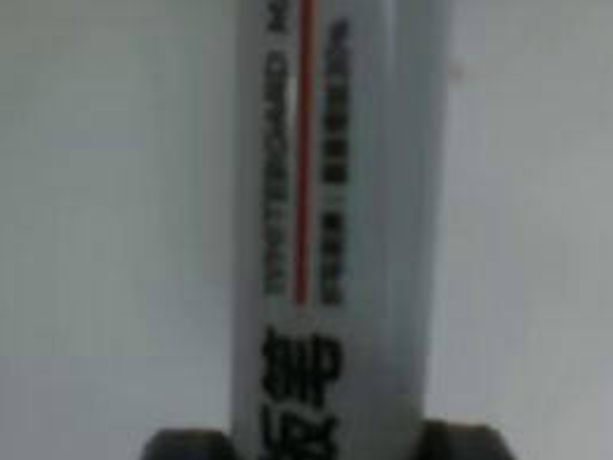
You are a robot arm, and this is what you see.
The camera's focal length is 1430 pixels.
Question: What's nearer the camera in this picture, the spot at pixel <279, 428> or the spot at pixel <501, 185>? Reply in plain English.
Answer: Out of the spot at pixel <279, 428> and the spot at pixel <501, 185>, closest to the camera is the spot at pixel <279, 428>.

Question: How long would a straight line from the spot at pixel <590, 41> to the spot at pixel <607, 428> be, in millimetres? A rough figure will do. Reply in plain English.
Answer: The distance separating the spot at pixel <590, 41> and the spot at pixel <607, 428> is roughly 53 millimetres.

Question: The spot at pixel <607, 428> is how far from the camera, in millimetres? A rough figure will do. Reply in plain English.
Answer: The spot at pixel <607, 428> lies at roughly 199 millimetres from the camera.

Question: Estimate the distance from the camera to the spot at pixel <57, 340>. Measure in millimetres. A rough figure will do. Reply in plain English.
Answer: The distance from the camera to the spot at pixel <57, 340> is 203 millimetres.

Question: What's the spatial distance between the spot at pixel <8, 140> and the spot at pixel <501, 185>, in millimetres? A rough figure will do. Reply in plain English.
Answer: Between the spot at pixel <8, 140> and the spot at pixel <501, 185>, the distance is 67 millimetres.

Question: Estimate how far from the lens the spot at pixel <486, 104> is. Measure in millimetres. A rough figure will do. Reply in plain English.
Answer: The estimated depth of the spot at pixel <486, 104> from the camera is 189 millimetres.

